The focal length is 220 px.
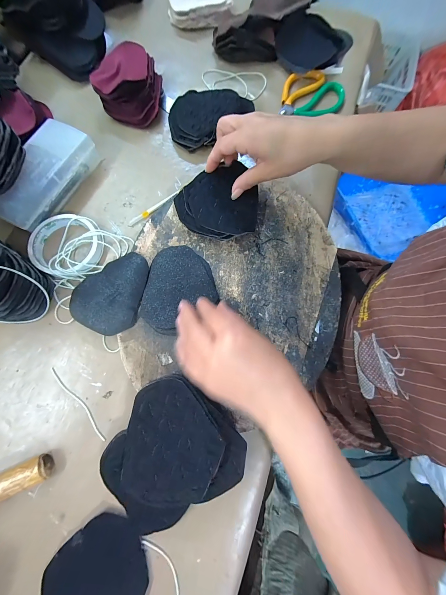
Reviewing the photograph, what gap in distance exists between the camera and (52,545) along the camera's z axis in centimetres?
23.4

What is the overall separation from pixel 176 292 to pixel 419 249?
28.7 centimetres

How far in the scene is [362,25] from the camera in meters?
0.42

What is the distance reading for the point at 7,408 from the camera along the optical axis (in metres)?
0.26

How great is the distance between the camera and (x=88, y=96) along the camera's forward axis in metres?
0.36

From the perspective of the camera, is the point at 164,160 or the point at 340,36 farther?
the point at 340,36

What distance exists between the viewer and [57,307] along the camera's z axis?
292 millimetres

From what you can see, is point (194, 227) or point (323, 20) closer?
point (194, 227)

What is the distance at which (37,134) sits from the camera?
30.3cm

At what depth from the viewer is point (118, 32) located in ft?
1.32

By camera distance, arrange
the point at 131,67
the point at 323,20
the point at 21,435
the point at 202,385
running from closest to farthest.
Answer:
1. the point at 202,385
2. the point at 21,435
3. the point at 131,67
4. the point at 323,20

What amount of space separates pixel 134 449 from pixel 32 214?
0.32 m

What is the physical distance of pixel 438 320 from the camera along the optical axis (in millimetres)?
196

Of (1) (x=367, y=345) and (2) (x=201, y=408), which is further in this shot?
(1) (x=367, y=345)

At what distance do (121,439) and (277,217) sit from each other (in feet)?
1.13

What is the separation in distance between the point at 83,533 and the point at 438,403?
1.206ft

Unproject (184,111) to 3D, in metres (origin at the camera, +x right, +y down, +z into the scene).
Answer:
(-0.062, -0.296, 0.354)

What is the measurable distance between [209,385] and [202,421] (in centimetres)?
5.4

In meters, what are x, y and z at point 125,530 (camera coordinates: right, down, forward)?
(-0.105, 0.250, 0.238)

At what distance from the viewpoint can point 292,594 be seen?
0.51 m

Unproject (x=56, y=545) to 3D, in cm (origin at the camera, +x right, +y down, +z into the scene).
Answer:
(-17.5, 26.1, 23.4)

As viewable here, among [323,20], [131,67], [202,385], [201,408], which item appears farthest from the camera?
[323,20]

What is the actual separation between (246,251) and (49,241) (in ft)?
0.92
